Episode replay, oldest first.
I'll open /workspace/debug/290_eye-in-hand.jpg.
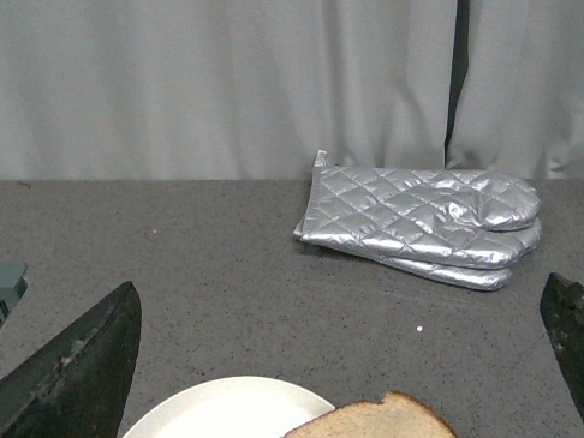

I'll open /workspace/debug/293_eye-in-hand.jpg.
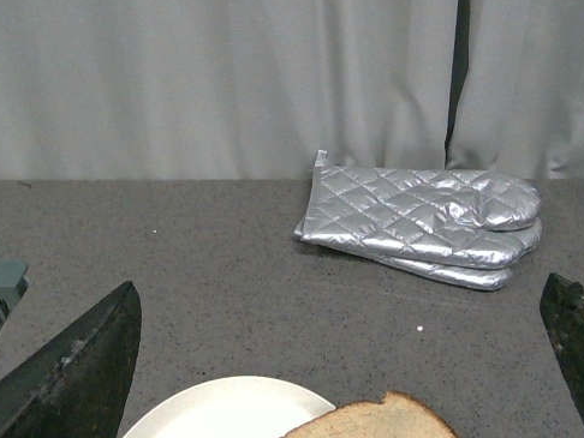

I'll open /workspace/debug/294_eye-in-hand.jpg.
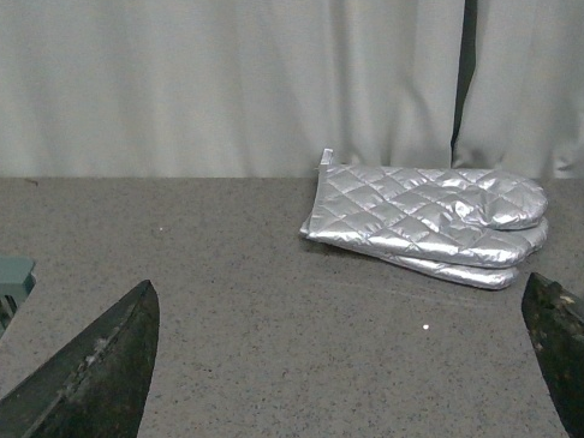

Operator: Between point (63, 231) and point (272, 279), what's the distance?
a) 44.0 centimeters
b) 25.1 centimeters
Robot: b)
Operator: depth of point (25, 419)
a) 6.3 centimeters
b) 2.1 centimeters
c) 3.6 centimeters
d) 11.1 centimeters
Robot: a)
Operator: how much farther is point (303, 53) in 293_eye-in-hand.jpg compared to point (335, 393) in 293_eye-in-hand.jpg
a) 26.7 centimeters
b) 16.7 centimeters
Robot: b)
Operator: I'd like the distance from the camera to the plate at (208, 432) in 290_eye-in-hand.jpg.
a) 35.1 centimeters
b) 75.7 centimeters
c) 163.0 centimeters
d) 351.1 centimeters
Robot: a)
